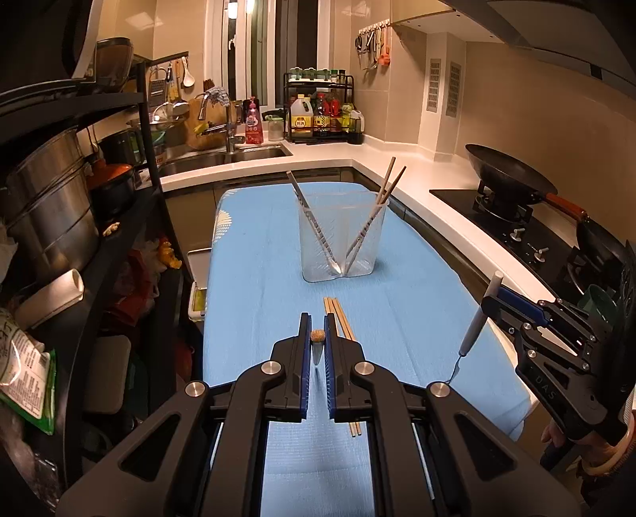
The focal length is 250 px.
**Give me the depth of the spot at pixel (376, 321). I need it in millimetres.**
Somewhere near 384 millimetres.

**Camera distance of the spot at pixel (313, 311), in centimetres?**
It's about 40.2 centimetres away.

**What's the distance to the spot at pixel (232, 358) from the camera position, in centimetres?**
Roughly 32.3 centimetres from the viewpoint.

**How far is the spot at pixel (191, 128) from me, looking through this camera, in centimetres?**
Looks like 109.8 centimetres.

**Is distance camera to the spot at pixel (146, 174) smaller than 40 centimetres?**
no

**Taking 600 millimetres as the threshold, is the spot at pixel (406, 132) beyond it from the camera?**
yes

